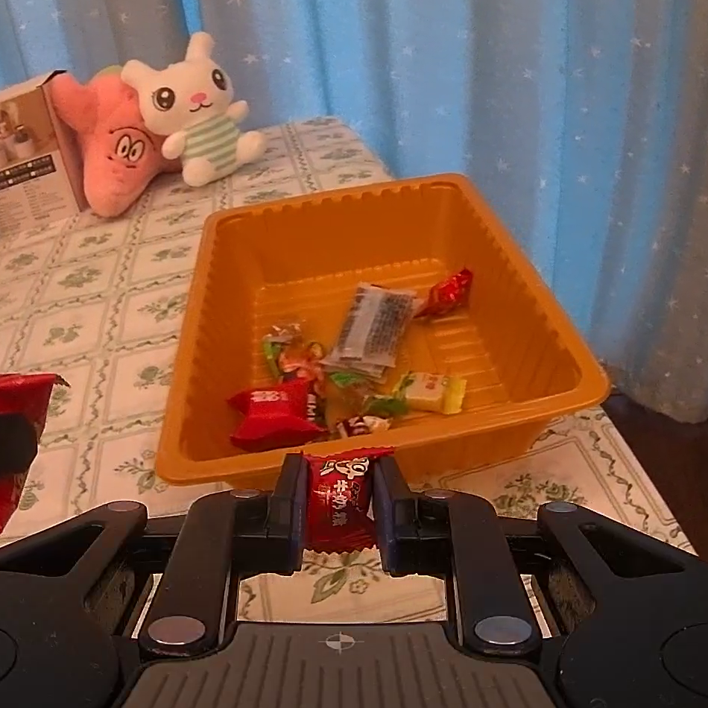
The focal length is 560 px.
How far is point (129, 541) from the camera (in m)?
0.080
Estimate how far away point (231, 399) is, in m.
0.311
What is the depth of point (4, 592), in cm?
5.8
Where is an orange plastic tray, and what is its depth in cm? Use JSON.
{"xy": [535, 298], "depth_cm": 30.4}
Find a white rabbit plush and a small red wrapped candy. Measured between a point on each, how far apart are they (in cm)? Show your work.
White rabbit plush: at (200, 108), depth ≈ 61.8 cm
Small red wrapped candy: at (341, 499), depth ≈ 12.8 cm
Offset across the image ≈ 35.3 cm
Depth offset = 61.8 - 12.8 = 49.0 cm
Straight-line distance = √(offset across the image² + depth offset²) = √(35.3² + 49.0²) = 60.4 cm
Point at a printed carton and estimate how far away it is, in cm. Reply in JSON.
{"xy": [21, 171], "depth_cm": 62.5}
